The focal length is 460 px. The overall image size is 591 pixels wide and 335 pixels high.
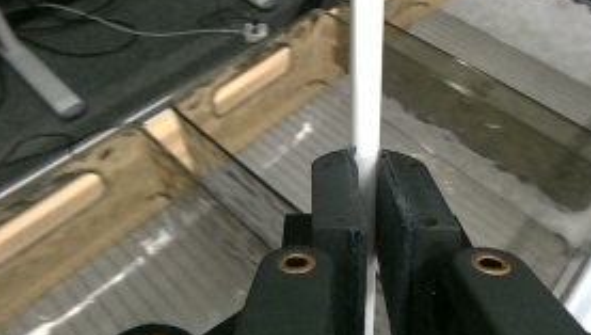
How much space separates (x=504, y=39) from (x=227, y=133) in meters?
0.302

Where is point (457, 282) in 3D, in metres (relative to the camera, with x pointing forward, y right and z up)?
(0.068, 0.024, -0.017)

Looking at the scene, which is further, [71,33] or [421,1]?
[71,33]

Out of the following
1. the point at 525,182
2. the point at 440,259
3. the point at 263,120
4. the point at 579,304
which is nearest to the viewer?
the point at 440,259

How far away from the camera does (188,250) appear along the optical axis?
32.8 cm

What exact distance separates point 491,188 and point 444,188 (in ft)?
0.120

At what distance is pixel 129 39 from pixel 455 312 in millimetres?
1644

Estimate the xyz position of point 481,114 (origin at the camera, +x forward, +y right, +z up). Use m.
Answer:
(0.320, 0.132, 0.038)

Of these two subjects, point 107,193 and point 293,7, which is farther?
point 293,7

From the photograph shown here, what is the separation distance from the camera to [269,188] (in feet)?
0.879

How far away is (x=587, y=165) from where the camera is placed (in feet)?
0.903

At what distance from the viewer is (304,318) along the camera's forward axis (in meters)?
0.059

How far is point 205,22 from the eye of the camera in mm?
1598

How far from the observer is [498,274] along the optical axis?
0.218 feet

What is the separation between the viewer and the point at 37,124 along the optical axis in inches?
52.07

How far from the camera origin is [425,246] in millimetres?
75

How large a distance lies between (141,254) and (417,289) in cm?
28.3

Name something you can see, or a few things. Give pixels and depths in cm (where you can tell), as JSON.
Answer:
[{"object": "chopstick", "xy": [365, 65]}, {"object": "bin", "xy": [86, 257], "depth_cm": 32.5}]
